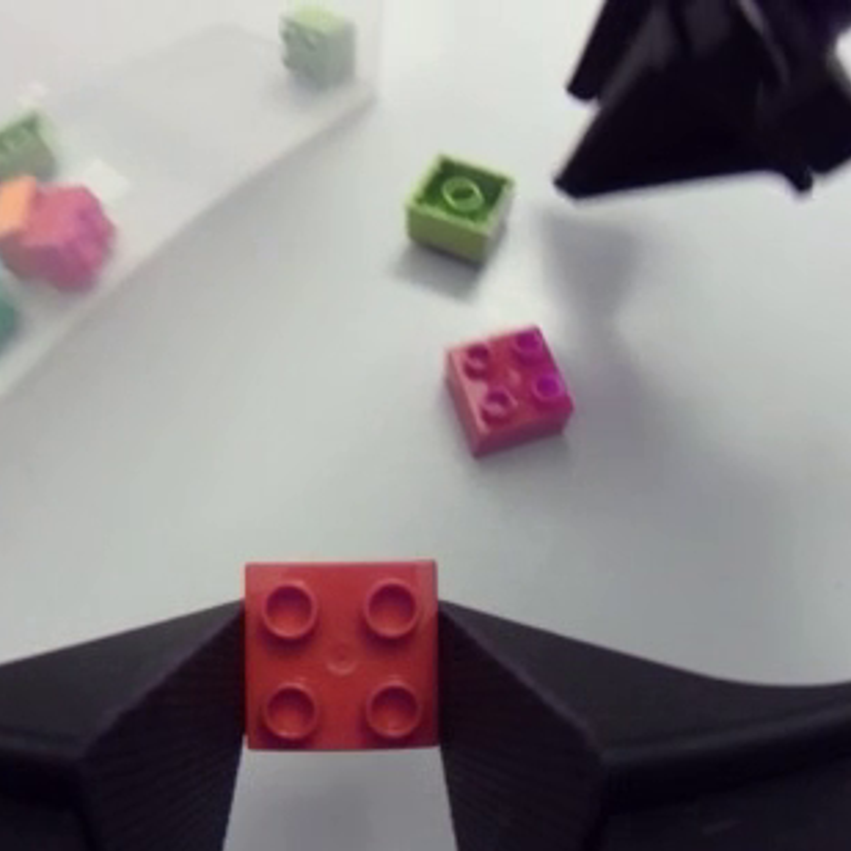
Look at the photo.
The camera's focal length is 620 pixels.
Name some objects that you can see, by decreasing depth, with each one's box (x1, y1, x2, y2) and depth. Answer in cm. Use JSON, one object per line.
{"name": "teal toy brick", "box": [281, 6, 355, 88], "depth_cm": 21.8}
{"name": "teal toy brick", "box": [405, 157, 515, 264], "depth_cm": 21.0}
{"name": "pink toy brick", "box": [22, 185, 116, 289], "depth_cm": 20.5}
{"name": "orange toy brick", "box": [245, 562, 438, 749], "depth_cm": 9.8}

